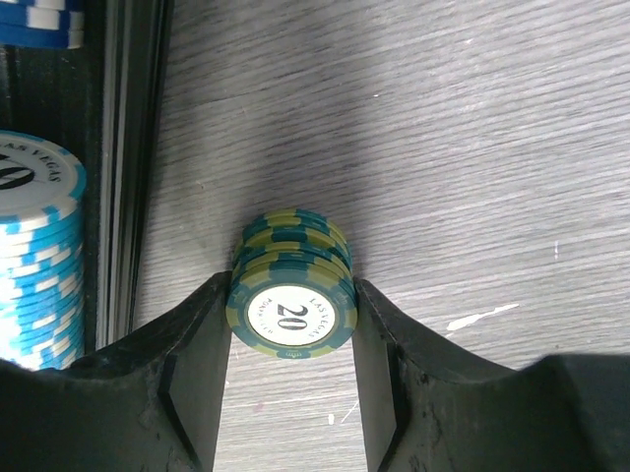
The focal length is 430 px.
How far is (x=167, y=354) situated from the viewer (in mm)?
79

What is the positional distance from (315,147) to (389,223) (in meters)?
0.036

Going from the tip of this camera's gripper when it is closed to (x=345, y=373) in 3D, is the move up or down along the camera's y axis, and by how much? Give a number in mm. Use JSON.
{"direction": "down", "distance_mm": 42}

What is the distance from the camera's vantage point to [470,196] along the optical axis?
0.434ft

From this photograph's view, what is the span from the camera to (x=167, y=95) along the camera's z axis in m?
0.115

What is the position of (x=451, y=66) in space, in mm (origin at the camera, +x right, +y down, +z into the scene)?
(35, -44, 110)

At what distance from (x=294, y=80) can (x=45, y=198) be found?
6.8cm

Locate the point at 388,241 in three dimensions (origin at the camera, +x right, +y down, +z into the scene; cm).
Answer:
(2.4, 0.2, 14.3)

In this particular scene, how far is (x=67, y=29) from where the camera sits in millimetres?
76

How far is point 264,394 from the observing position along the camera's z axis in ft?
0.640

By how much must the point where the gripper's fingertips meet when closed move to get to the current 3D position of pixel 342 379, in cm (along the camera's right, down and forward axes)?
(2.0, 4.6, 3.8)

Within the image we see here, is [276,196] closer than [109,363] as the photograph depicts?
No

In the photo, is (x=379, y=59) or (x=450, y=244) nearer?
(x=379, y=59)

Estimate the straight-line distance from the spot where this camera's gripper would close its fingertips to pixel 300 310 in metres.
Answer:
0.025

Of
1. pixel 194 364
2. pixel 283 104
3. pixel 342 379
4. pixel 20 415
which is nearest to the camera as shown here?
pixel 20 415

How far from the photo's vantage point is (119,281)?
0.120m

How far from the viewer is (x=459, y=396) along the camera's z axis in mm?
51

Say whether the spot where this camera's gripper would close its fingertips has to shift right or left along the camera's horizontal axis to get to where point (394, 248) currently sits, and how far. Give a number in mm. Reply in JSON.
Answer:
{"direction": "right", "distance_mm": 35}

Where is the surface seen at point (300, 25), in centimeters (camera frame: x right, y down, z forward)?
(-0.4, -5.2, 10.5)

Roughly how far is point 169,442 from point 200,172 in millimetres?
78

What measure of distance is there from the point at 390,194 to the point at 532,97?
1.80 inches

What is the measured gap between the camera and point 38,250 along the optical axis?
3.79 inches

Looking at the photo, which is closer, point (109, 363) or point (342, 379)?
point (109, 363)

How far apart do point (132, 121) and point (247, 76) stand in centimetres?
3.3

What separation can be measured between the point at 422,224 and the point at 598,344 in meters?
0.095

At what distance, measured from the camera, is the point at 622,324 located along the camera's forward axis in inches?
6.44

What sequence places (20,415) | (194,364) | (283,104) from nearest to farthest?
(20,415)
(194,364)
(283,104)
